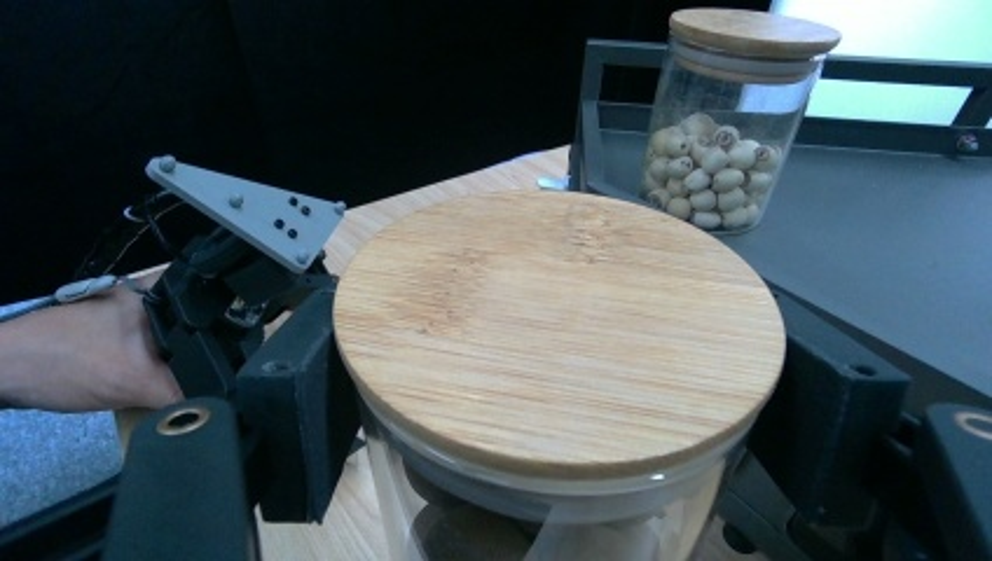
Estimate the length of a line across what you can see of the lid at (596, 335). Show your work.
Real span ≈ 6.2 cm
Opposite edges: (338, 335), (782, 335)
Span in pixels = 782 - 338 = 444 px
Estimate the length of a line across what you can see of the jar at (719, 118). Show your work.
Real span ≈ 5.4 cm
Opposite edges: (653, 105), (795, 134)
Span in pixels = sqrt((795 - 653)^2 + (134 - 105)^2) = 145 px
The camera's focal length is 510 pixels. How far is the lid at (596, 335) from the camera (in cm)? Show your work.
Depth = focal length * real span / span in pixels = 510 * 6.2 / 444 = 7.1 cm
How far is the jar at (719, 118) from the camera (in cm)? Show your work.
Depth = focal length * real span / span in pixels = 510 * 5.4 / 145 = 19.0 cm
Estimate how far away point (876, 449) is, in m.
0.067
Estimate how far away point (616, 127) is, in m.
0.299
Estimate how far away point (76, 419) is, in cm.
92.2
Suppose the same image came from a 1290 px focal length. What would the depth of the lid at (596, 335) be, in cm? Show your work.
Depth = focal length * real span / span in pixels = 1290 * 6.2 / 444 = 18.0 cm
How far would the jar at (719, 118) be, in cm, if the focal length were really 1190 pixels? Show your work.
Depth = focal length * real span / span in pixels = 1190 * 5.4 / 145 = 44.3 cm
